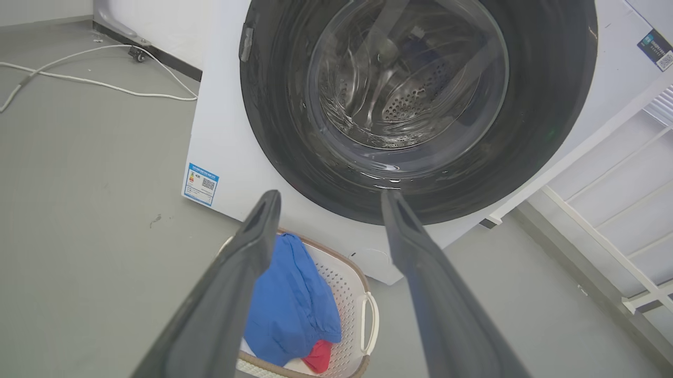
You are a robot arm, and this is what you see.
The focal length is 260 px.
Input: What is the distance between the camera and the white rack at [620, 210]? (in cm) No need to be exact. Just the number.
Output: 140
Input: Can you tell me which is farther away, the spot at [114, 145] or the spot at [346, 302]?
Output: spot at [114, 145]
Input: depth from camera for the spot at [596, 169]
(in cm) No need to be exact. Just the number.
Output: 141
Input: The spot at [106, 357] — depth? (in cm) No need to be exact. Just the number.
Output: 39
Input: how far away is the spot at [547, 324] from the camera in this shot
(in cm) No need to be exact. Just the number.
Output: 99
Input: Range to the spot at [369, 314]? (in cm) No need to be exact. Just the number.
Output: 55
